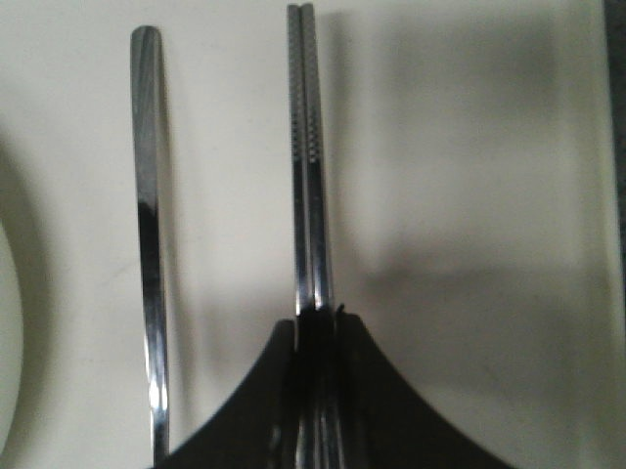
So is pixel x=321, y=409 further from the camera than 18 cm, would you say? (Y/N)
N
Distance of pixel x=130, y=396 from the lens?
15.3 cm
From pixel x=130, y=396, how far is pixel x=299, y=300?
6.5 cm
